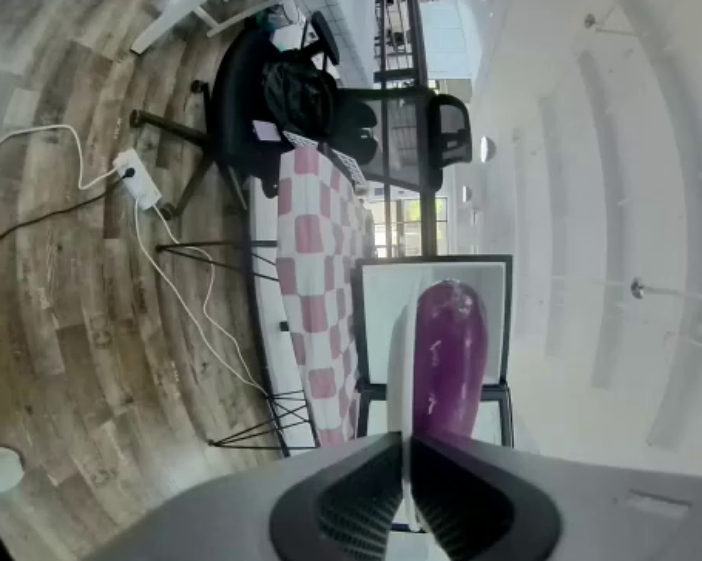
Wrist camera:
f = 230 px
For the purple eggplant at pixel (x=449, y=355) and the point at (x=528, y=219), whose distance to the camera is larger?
the point at (x=528, y=219)
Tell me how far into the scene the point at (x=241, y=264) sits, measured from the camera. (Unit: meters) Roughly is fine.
1.35 meters
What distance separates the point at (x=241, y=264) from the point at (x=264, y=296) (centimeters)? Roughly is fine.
24 centimeters
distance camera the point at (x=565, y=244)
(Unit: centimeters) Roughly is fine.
316 centimeters
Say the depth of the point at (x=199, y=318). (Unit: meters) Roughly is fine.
1.08 meters
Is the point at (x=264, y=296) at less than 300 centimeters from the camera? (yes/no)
yes
